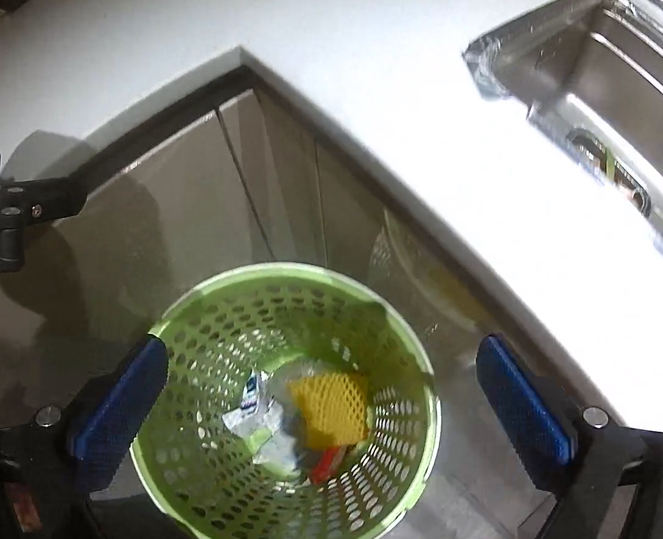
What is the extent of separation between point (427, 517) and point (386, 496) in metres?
0.736

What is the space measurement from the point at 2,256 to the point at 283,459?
0.458 metres

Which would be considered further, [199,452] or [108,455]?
[199,452]

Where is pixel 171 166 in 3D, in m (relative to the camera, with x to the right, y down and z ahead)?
(-0.134, -0.084, 0.285)

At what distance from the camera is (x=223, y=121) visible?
286 millimetres

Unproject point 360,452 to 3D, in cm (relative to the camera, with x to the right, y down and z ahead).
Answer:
(3.9, 24.4, 45.6)

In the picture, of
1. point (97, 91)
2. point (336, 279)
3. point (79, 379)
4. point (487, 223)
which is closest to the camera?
point (487, 223)

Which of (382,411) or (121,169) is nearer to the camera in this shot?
(121,169)

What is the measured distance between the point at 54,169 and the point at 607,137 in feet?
2.165

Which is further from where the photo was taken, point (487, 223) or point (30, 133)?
point (30, 133)

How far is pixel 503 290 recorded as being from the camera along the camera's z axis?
0.160 metres

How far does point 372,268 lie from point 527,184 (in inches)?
7.06

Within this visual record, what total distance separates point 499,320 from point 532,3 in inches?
11.70

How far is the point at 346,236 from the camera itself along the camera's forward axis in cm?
33.9

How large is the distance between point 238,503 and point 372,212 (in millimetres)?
320

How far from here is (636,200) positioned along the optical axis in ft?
1.300

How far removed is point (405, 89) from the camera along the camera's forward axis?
201 mm

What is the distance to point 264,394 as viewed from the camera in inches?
18.92

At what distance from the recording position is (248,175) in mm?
364

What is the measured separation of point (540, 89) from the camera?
0.374m

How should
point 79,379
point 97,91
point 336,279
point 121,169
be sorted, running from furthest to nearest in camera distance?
point 79,379
point 336,279
point 121,169
point 97,91

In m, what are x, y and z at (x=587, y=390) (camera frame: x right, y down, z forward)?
(0.122, 0.061, 0.142)

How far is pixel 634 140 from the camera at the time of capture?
40.2 centimetres
